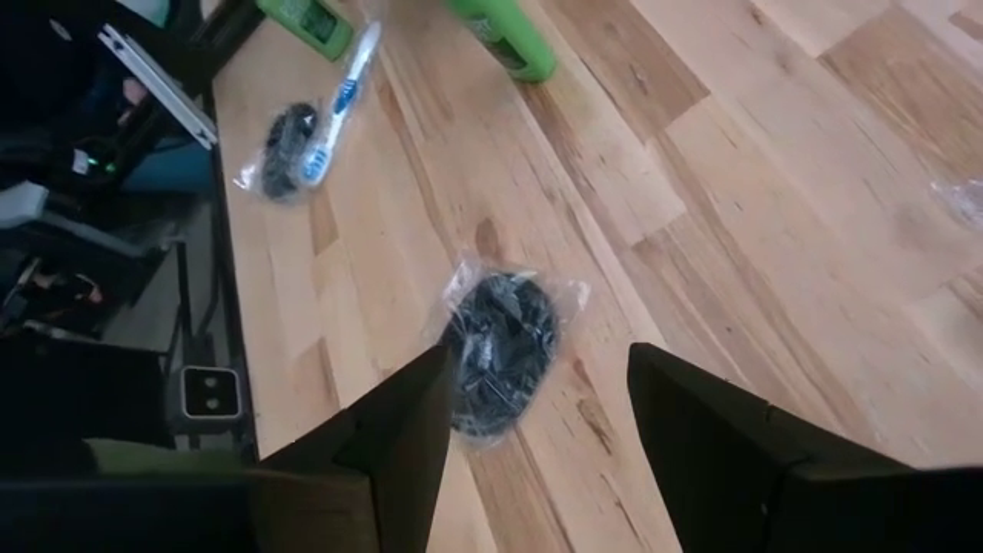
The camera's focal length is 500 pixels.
> Taking image rows numbered from the bottom, is the row of the green bottle at (530, 52) minus the row of the toothbrush at (318, 152) negative or positive?
1) negative
2) positive
2) positive
> If we keep only the pixel columns to the left of the green bottle at (530, 52)'s center, is the toothbrush at (318, 152)'s center kept?
1) no
2) yes
2) yes
> If the toothbrush at (318, 152) had to be moved to sit on the centre marker, should it go right or left?
1) left
2) right
2) right
> Which of the green bottle at (530, 52) or the toothbrush at (318, 152) has the larger y coordinate if y increases upward in the image?
1) the toothbrush
2) the green bottle
2) the green bottle
